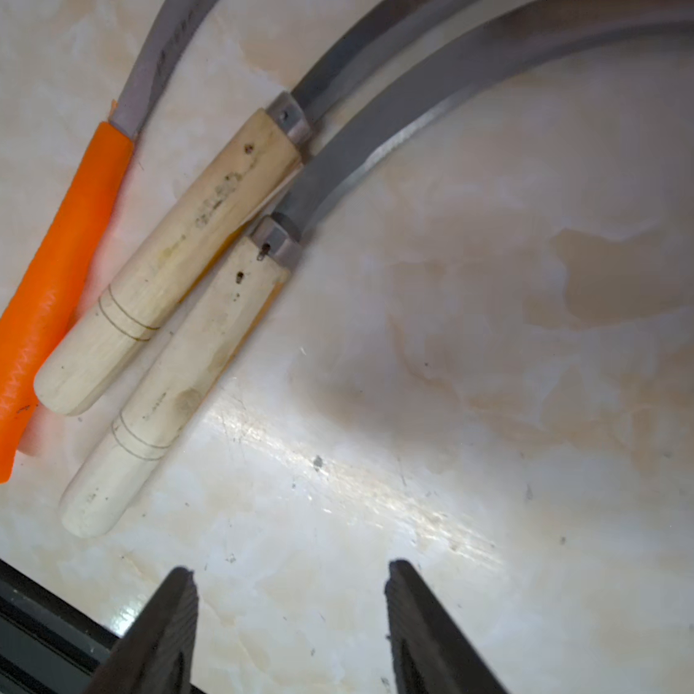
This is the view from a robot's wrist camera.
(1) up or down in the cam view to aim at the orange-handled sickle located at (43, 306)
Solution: Up.
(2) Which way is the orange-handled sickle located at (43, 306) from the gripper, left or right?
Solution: Left.
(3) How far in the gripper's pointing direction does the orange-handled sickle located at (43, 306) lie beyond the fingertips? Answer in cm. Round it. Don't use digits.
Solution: Nine centimetres.
